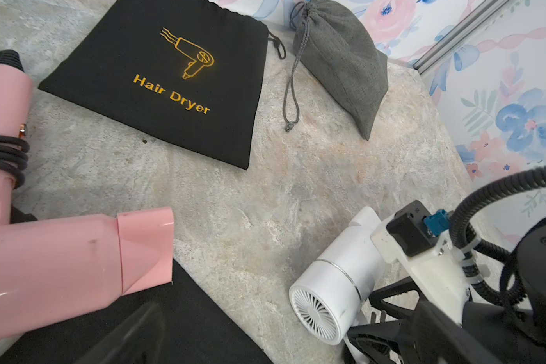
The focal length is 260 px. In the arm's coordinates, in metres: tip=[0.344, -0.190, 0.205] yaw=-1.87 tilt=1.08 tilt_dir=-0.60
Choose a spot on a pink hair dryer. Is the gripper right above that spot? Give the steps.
Pink hair dryer: pixel (34, 272)
Spot straight below the gripper: (191, 324)
Gap right in the picture: about -0.108 m
Gap up in the picture: about 0.024 m
Picture right, in the arm's axes = (cos(yaw), sin(yaw)) = (cos(-1.87), sin(-1.87)) = (-0.295, -0.956)
Picture up, in the arm's axes = (-sin(yaw), cos(yaw)) = (0.956, -0.295)
Move = gap right * picture right + gap up * picture up = -0.108 * (-0.295, -0.956) + 0.024 * (0.956, -0.295) = (0.055, 0.096) m
New position = tip + move = (0.344, -0.190) + (0.055, 0.096) = (0.399, -0.094) m
Length of the move = sqrt(0.055^2 + 0.096^2) = 0.111 m
Lined up (within 0.02 m)? 0.111 >= 0.02, so no
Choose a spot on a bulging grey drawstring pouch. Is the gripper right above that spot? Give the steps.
Bulging grey drawstring pouch: pixel (338, 63)
Spot straight below the gripper: (191, 324)
Gap right in the picture: about 0.154 m
Gap up in the picture: about 0.341 m
Picture right, in the arm's axes = (cos(yaw), sin(yaw)) = (cos(-1.87), sin(-1.87)) = (-0.295, -0.956)
Picture up, in the arm's axes = (-sin(yaw), cos(yaw)) = (0.956, -0.295)
Move = gap right * picture right + gap up * picture up = 0.154 * (-0.295, -0.956) + 0.341 * (0.956, -0.295) = (0.281, -0.248) m
New position = tip + move = (0.344, -0.190) + (0.281, -0.248) = (0.625, -0.438) m
Length of the move = sqrt(0.281^2 + (-0.248)^2) = 0.375 m
Lined up (within 0.02 m)? 0.375 >= 0.02, so no
